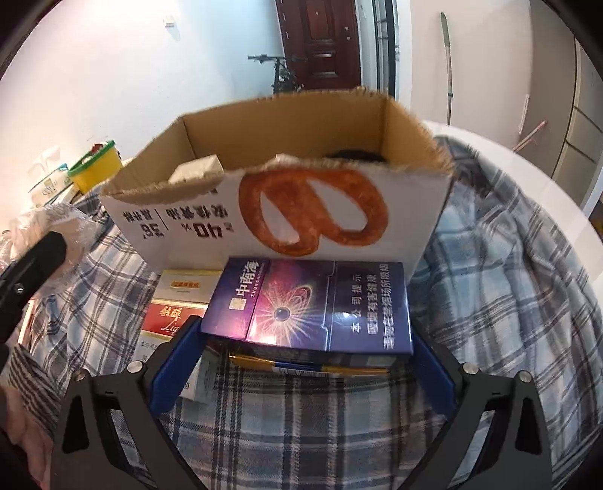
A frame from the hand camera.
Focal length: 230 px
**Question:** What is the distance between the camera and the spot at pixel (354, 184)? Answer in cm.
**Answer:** 8.5

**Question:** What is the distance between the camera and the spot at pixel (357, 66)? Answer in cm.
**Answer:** 274.1

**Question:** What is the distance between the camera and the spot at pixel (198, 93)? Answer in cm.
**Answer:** 104.4

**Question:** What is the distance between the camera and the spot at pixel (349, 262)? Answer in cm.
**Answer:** 11.8

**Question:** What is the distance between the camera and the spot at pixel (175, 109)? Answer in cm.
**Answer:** 89.0

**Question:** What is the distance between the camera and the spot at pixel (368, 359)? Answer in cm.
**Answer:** 8.8

